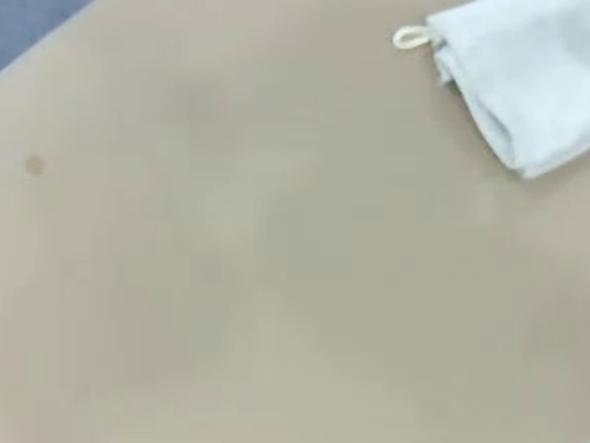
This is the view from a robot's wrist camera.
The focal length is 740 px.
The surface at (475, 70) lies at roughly sixty-six centimetres from the camera.
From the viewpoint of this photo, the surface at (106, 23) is sixty-eight centimetres away.
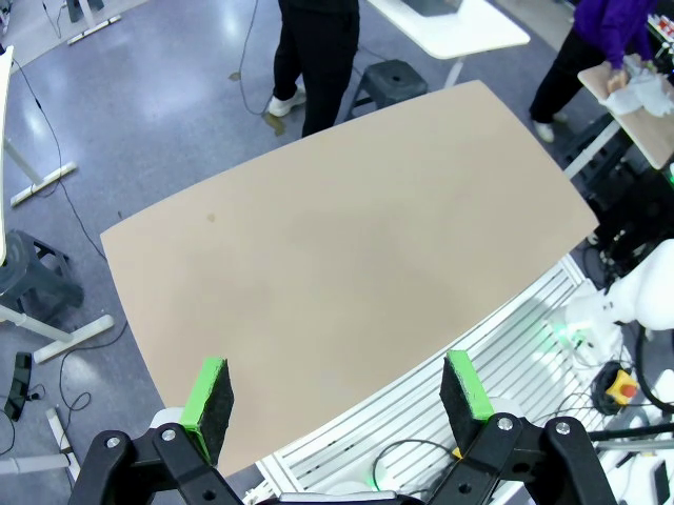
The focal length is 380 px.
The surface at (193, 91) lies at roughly two hundred twelve centimetres from the camera.
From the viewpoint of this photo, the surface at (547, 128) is two hundred twenty-one centimetres away.
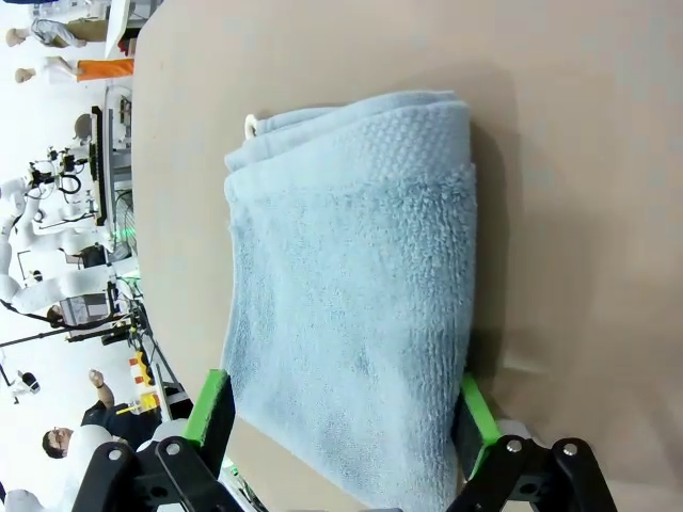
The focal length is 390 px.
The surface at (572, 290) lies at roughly ten centimetres from the camera.
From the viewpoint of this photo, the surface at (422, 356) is twelve centimetres away.
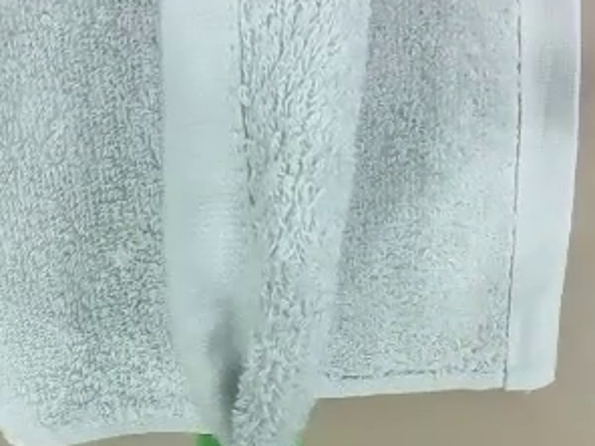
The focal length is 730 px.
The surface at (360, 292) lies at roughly twenty centimetres from the camera.
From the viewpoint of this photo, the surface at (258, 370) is thirteen centimetres away.
